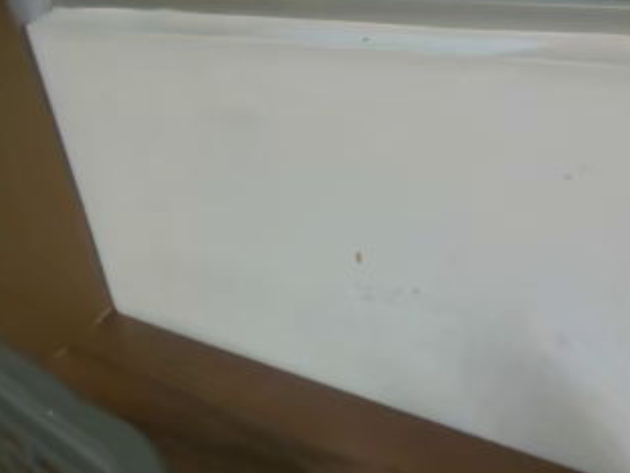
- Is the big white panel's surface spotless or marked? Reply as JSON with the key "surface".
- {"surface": "marked"}
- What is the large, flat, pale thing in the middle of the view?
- It is a white panel or board.
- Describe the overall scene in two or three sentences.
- A large, plain white panel with a few small marks fills most of the view. Brown wood-like surfaces border it on the left and along the bottom. Part of a grey-green object with a rounded edge shows in the bottom left corner.
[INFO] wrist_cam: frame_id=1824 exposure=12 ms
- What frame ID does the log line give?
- Frame ID 1824
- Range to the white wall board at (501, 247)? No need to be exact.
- 50 centimetres
